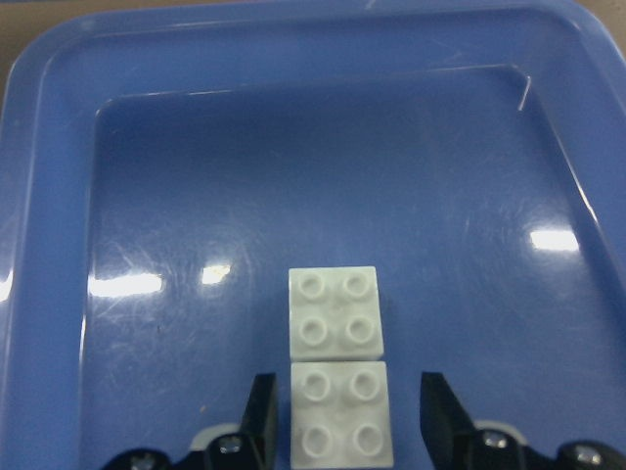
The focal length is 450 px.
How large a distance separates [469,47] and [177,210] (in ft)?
0.538

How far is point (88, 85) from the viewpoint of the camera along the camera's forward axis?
20.5 centimetres

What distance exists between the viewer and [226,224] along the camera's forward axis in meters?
0.193

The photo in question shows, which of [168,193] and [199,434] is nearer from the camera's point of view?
[199,434]

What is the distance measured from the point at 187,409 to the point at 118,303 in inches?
1.95

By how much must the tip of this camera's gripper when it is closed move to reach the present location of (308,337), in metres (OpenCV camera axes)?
(-0.014, -0.023, -0.005)

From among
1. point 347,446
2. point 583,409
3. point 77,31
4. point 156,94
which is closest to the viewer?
point 347,446

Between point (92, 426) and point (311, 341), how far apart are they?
0.270 ft

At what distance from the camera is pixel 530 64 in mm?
232

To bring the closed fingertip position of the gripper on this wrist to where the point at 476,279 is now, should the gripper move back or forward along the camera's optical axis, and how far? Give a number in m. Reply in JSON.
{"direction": "forward", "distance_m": 0.028}

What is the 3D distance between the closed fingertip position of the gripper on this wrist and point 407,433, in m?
0.025

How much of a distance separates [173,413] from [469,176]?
0.158 meters

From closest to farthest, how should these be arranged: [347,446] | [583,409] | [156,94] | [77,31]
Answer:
[347,446], [583,409], [77,31], [156,94]

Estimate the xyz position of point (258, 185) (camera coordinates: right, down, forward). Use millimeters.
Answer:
(-25, -22, 202)

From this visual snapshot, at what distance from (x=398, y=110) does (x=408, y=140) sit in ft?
0.060

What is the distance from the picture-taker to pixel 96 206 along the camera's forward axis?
194mm

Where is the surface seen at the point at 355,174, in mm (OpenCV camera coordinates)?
(18, -27, 207)

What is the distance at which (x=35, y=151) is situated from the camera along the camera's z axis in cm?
17.2

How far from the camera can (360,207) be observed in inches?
7.87

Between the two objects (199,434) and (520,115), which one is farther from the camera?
(520,115)

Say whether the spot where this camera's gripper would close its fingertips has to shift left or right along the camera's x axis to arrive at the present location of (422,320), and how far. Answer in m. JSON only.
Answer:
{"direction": "right", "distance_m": 0.030}

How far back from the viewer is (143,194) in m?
0.198

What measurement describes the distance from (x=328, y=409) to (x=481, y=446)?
5.3cm

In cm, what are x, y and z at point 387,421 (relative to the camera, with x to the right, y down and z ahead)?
(2.3, 6.0, 14.6)

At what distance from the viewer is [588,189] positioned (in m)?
0.206

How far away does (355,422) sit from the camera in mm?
145

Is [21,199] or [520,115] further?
[520,115]
